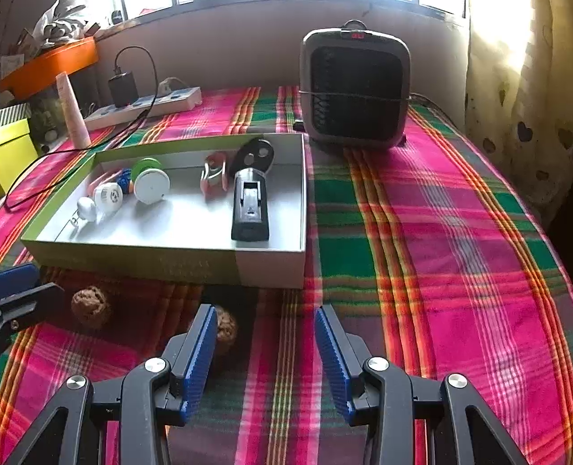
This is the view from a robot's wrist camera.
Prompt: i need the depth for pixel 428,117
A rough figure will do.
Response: ~40 cm

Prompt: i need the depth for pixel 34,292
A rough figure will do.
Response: ~10 cm

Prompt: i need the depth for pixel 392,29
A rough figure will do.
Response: ~45 cm

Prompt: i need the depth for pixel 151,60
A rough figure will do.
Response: ~51 cm

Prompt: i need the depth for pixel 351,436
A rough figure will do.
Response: ~11 cm

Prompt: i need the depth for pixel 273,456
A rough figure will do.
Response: ~10 cm

